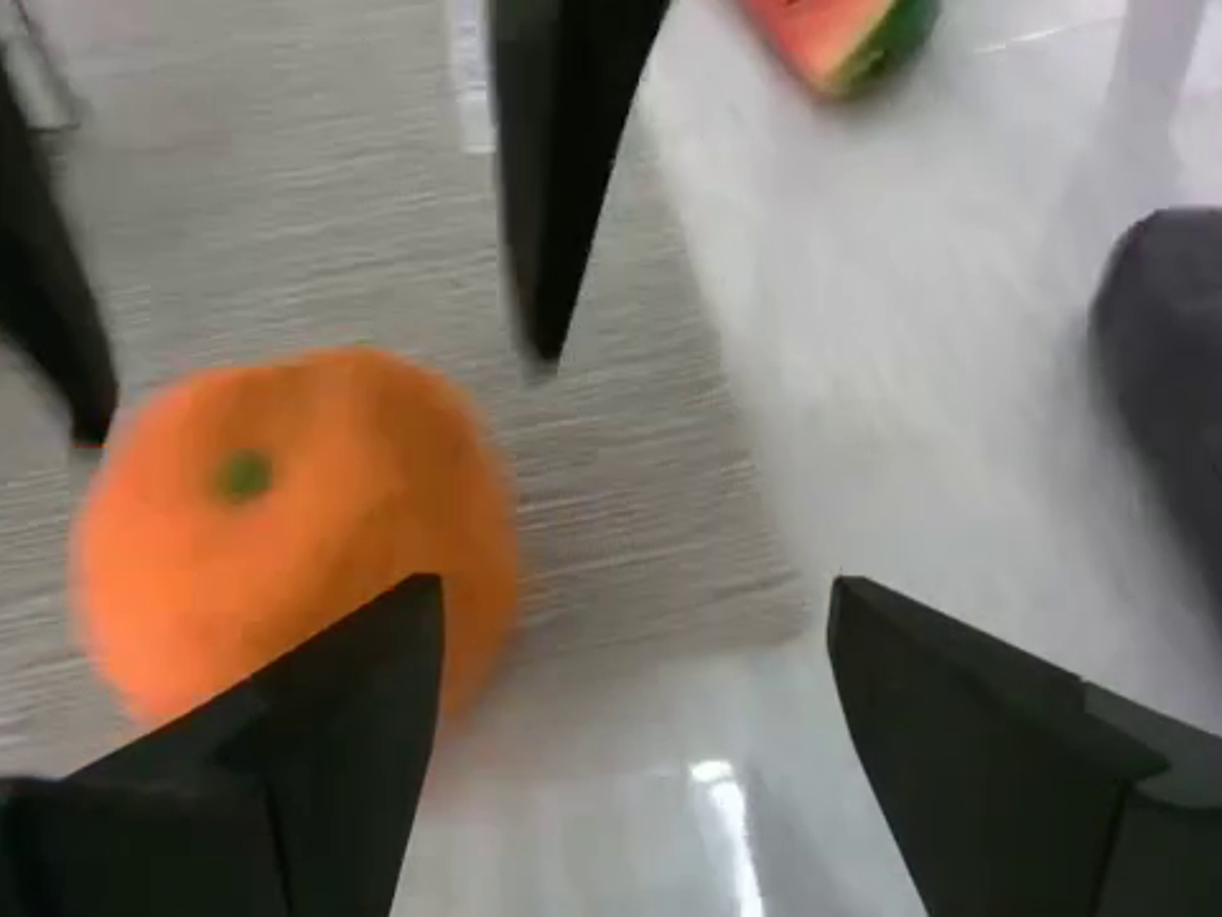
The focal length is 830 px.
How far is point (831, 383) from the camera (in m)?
0.192
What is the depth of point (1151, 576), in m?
0.163
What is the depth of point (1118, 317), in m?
0.172
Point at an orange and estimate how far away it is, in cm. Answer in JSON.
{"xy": [291, 538], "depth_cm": 12.0}
